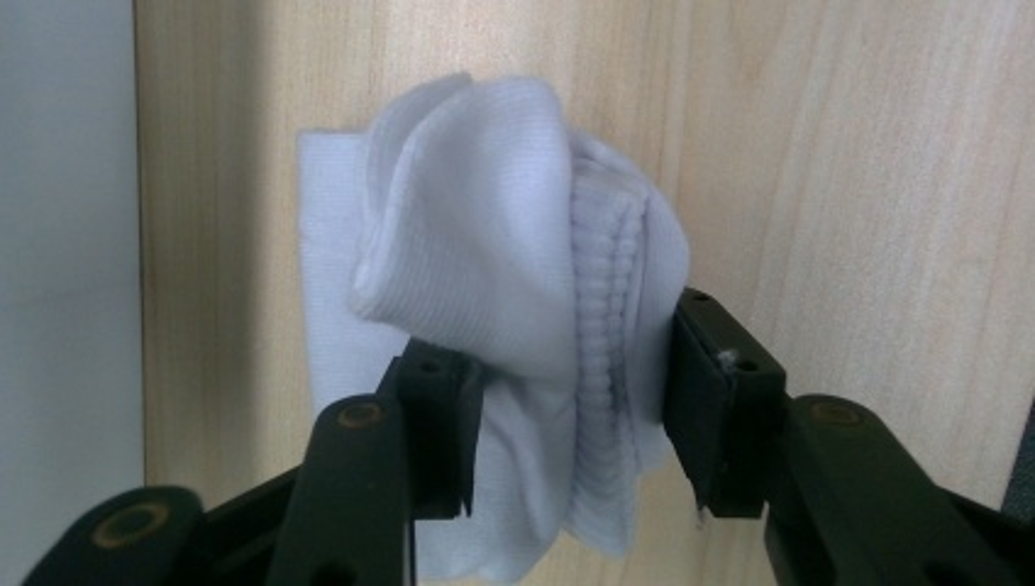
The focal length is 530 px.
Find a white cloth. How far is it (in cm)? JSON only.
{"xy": [569, 272], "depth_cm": 8.7}
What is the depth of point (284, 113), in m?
0.120
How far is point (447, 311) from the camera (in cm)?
8.3
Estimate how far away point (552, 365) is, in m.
0.087
